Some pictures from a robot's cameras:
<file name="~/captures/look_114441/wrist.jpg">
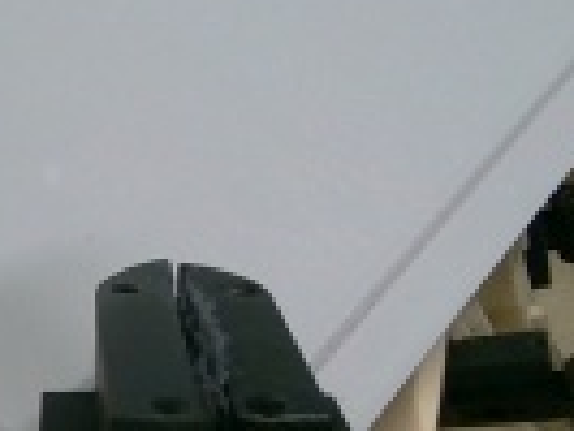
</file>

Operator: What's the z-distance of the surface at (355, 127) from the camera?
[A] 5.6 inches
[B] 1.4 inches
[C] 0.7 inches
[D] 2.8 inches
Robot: [A] 5.6 inches
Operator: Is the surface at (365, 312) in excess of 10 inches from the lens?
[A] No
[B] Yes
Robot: [A] No
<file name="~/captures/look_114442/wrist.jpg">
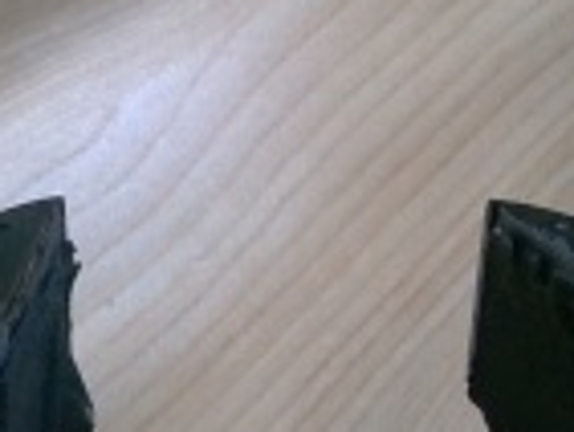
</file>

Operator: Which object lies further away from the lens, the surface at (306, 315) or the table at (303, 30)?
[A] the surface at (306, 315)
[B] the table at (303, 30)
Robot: [B] the table at (303, 30)
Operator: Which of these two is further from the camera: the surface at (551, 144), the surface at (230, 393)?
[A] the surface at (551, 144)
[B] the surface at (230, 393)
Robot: [A] the surface at (551, 144)
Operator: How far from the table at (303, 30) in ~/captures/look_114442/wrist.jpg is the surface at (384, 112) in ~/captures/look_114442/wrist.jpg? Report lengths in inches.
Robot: 1.0 inches
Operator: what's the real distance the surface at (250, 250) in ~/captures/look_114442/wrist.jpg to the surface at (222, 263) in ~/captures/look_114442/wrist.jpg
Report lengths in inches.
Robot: 0.3 inches
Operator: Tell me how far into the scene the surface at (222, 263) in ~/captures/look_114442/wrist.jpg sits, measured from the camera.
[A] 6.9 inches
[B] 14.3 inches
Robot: [A] 6.9 inches
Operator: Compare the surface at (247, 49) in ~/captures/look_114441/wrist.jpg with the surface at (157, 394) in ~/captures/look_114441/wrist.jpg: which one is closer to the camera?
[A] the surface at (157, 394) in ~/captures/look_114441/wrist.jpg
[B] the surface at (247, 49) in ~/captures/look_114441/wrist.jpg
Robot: [A] the surface at (157, 394) in ~/captures/look_114441/wrist.jpg
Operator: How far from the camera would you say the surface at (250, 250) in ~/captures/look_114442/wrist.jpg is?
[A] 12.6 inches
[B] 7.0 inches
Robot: [B] 7.0 inches
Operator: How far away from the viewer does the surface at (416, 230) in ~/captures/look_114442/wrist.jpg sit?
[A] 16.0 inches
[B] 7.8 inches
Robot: [B] 7.8 inches
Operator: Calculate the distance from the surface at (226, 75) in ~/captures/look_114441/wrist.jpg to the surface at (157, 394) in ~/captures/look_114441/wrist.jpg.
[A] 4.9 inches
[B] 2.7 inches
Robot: [B] 2.7 inches
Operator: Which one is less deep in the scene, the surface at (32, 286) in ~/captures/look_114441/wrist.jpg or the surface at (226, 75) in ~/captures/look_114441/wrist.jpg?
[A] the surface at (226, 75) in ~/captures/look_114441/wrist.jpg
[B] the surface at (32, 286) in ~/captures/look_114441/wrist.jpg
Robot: [B] the surface at (32, 286) in ~/captures/look_114441/wrist.jpg
